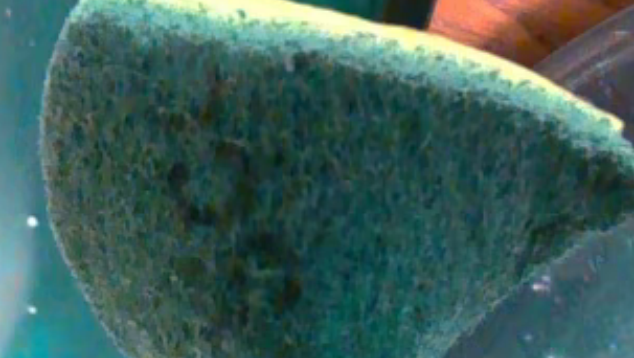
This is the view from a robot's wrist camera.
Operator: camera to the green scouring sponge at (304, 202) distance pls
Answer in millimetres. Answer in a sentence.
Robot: The distance from the camera to the green scouring sponge at (304, 202) is 70 millimetres.
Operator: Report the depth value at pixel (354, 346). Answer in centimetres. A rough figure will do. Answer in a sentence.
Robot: The distance from the camera to pixel (354, 346) is 7 centimetres.
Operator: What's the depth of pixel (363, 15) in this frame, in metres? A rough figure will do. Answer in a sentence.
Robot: In camera coordinates, pixel (363, 15) has a depth of 0.23 metres.
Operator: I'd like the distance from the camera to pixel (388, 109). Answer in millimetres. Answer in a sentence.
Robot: From the viewpoint of this photo, pixel (388, 109) is 71 millimetres away.
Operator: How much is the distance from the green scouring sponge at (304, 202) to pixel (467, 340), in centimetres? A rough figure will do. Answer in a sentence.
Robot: Measured in 3D, the distance from the green scouring sponge at (304, 202) to pixel (467, 340) is 20 centimetres.
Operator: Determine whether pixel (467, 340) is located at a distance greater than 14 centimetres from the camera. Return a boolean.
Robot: True
